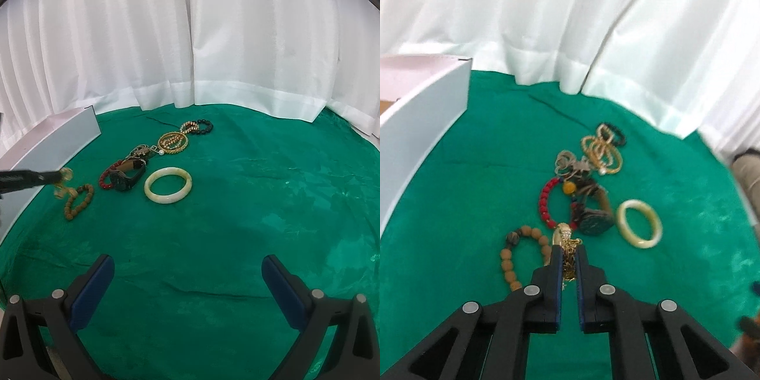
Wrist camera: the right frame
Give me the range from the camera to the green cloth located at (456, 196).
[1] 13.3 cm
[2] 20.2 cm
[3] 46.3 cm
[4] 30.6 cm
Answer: 2
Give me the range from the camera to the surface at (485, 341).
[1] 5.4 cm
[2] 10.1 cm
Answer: 1
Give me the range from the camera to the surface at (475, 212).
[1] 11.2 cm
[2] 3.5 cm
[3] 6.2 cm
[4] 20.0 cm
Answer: 4
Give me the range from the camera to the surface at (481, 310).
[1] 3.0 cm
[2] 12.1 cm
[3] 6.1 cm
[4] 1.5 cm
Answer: 3
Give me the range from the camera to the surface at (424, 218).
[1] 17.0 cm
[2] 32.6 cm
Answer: 1
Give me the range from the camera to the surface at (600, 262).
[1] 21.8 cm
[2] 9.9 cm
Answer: 1
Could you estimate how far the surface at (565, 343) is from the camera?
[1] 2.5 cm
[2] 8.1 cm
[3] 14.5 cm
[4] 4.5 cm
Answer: 3
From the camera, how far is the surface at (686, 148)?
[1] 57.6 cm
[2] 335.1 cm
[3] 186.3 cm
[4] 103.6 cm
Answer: 1
